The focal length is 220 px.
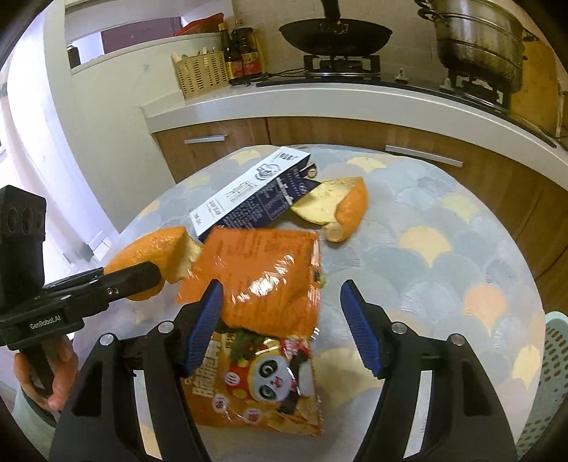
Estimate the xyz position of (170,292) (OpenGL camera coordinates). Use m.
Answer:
(-0.115, -0.062, -0.196)

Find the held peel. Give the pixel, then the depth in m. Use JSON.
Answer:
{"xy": [156, 256], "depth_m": 0.133}

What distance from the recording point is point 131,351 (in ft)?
0.20

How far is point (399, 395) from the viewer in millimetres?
42

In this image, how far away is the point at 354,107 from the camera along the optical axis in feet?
0.96

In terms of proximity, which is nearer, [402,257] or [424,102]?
[402,257]

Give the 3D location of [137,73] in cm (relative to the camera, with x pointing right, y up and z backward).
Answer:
(-41.7, 45.2, -39.5)

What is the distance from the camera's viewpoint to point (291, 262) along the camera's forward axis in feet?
0.49

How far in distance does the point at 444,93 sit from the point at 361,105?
191mm

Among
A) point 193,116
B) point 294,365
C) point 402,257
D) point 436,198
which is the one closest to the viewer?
point 294,365

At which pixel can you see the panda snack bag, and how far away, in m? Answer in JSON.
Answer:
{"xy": [262, 376], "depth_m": 0.125}

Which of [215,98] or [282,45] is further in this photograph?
[282,45]

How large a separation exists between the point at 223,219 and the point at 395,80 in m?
0.42

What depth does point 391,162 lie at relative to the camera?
28.2cm

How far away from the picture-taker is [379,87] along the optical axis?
29.1cm

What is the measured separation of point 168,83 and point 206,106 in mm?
297

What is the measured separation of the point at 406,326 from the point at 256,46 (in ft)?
3.29

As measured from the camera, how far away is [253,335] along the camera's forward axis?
0.480ft

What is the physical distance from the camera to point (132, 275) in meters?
0.12
